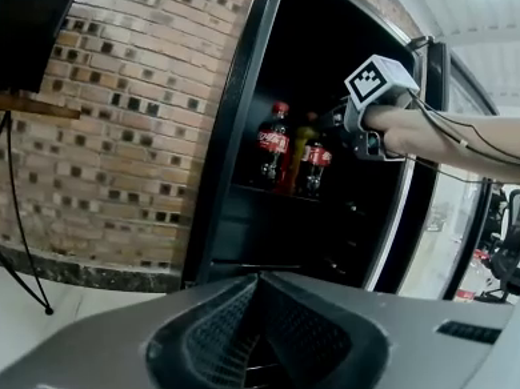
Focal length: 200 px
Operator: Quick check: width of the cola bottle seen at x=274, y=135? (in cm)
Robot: 5.7 centimetres.
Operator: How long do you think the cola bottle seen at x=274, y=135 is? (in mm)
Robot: 163 millimetres.
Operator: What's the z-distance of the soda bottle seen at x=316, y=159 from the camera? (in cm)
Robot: 39.3 centimetres.
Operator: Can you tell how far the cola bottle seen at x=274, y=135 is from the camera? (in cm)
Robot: 34.6 centimetres.
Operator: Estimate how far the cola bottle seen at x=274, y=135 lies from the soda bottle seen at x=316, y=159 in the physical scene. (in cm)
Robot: 11.0 centimetres.
